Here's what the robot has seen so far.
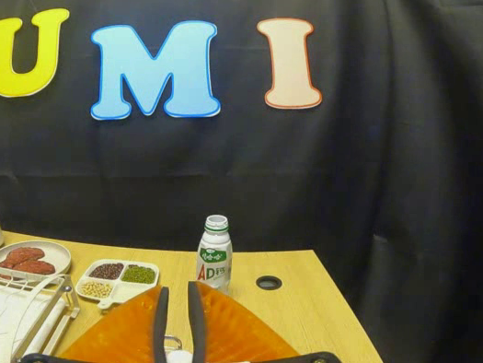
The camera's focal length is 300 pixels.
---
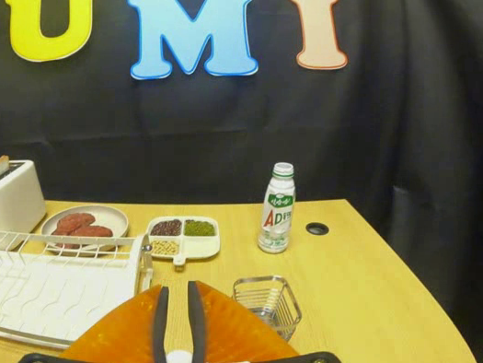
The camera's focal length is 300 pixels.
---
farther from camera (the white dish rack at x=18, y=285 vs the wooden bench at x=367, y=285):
The wooden bench.
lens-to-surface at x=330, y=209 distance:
32.1 inches.
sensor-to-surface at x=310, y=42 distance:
30.5 inches.
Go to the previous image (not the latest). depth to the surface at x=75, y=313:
17.0 inches.
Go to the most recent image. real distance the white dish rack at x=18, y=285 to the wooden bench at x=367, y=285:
24.5 inches.
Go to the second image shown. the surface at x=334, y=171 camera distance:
37.1 inches.
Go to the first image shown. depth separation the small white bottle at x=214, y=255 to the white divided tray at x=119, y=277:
3.0 inches.
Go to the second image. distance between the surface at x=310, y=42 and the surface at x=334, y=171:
18.1 inches.
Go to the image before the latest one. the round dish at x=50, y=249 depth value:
24.2 inches.
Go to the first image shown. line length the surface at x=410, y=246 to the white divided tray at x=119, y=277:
29.1 inches.
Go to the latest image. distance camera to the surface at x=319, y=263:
22.4 inches.
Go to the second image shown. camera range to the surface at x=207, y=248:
23.0 inches.
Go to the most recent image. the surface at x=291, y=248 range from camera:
24.5 inches.
